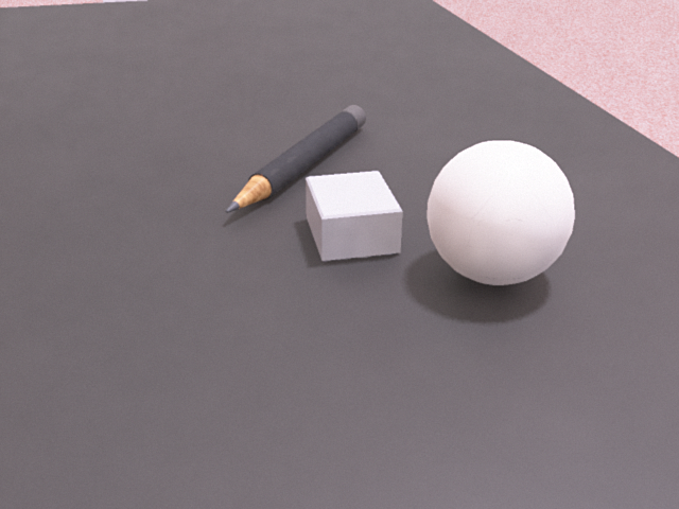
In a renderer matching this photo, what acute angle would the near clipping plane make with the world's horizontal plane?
Approx. 59°
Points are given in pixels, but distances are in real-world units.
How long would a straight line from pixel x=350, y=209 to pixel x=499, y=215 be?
Approx. 52 millimeters
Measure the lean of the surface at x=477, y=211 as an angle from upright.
Approx. 27°
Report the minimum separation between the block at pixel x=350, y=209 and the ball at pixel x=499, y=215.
Approx. 9 millimeters
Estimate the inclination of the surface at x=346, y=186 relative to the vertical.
Approx. 90°
